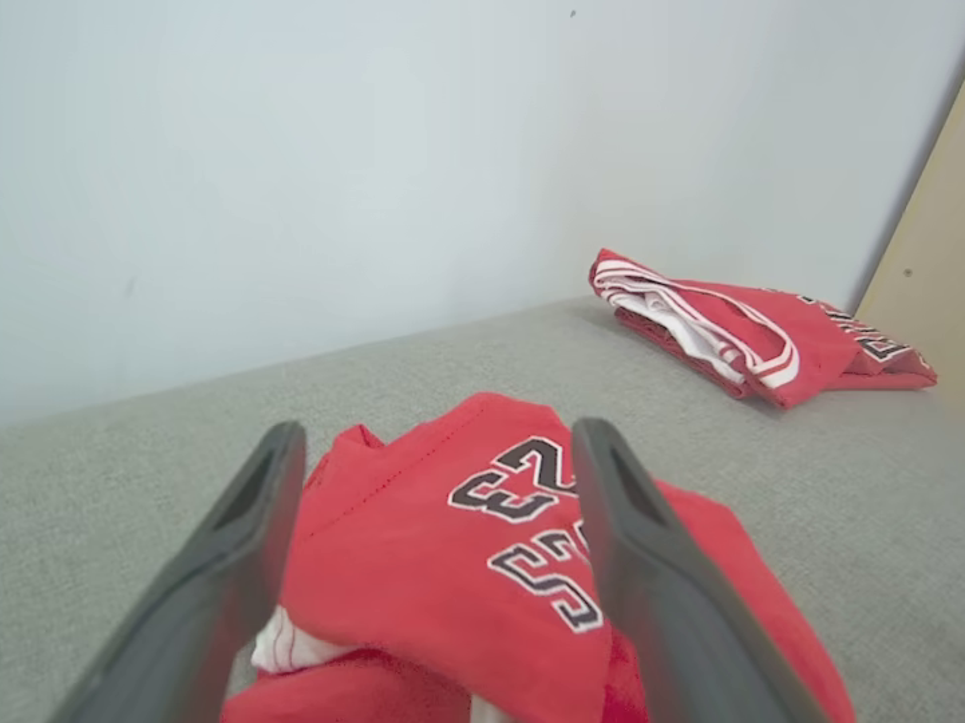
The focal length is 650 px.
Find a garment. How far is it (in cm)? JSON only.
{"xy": [767, 342], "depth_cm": 42.3}
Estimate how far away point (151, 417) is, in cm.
30.3
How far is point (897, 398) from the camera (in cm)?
45.8
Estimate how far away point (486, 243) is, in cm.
62.3
